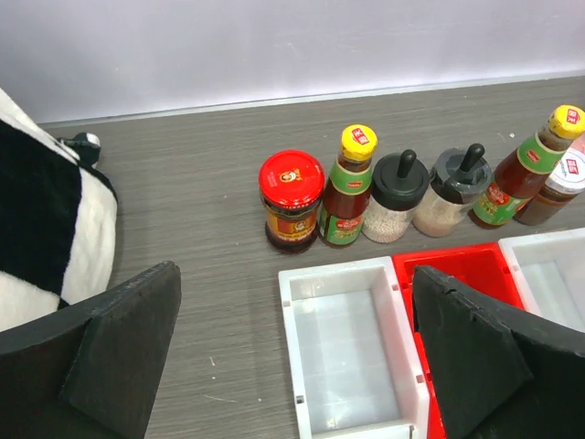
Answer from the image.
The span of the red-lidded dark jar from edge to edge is 0.055 m.
